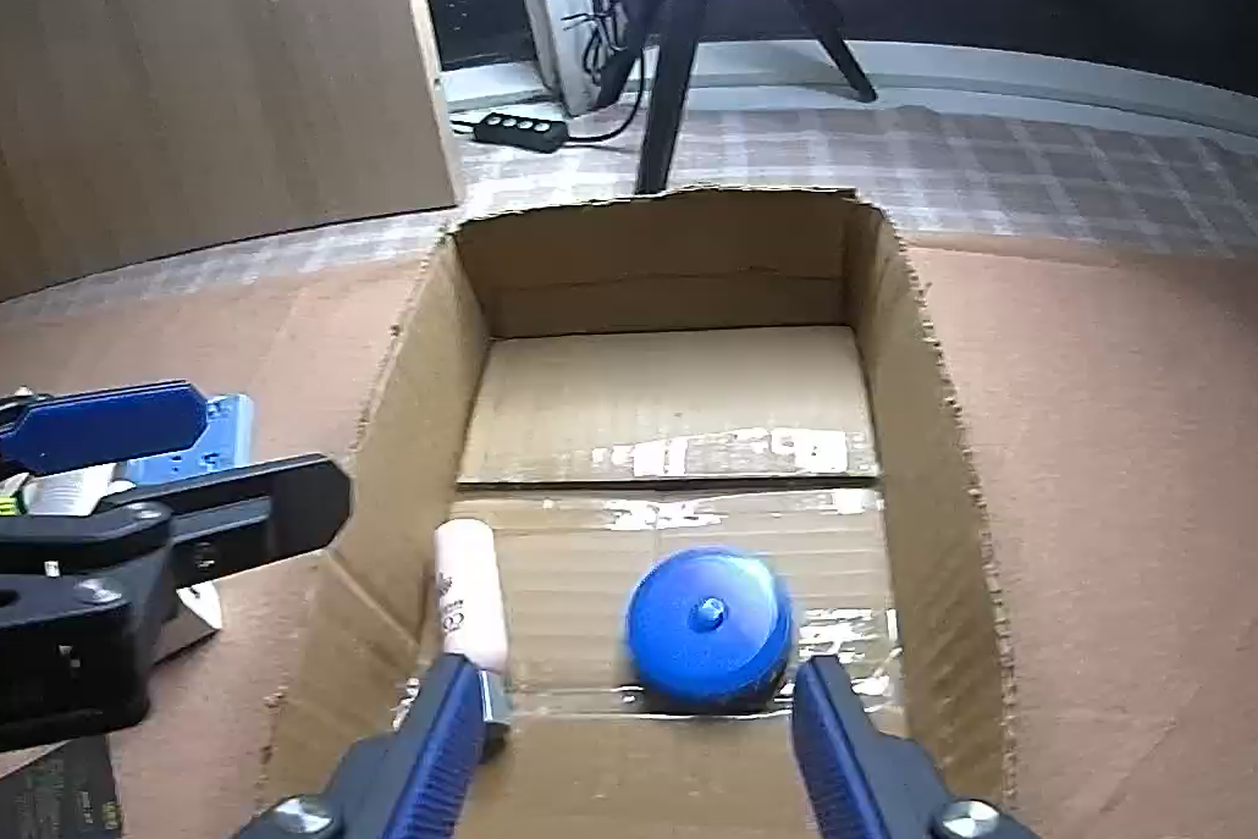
Q: Which way should the wrist shift in the image, right or left, to go from hovering above the blue cap at pixel [707, 625] to hovering above the dark card at pixel [56, 802]?
A: left
Q: Suppose the picture is spun 180°: on which side of the blue cap at pixel [707, 625] does the dark card at pixel [56, 802] land, right or left?
A: right
Q: With y measured downward from the top of the image, whose center has the lower y number, the dark card at pixel [56, 802] or the blue cap at pixel [707, 625]?
A: the blue cap
